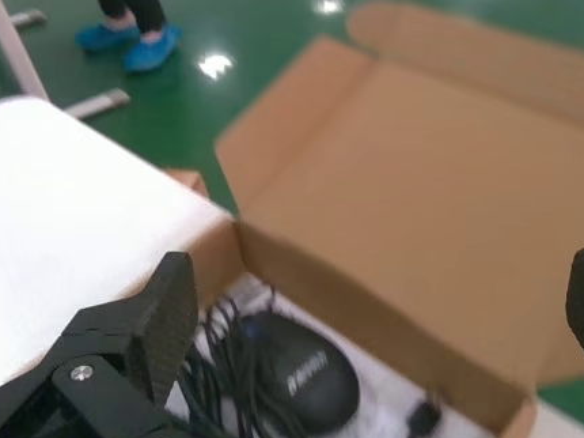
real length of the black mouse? Roughly 8.5 cm.
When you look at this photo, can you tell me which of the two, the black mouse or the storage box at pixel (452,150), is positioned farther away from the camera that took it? The storage box.
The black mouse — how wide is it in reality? Roughly 3.9 cm.
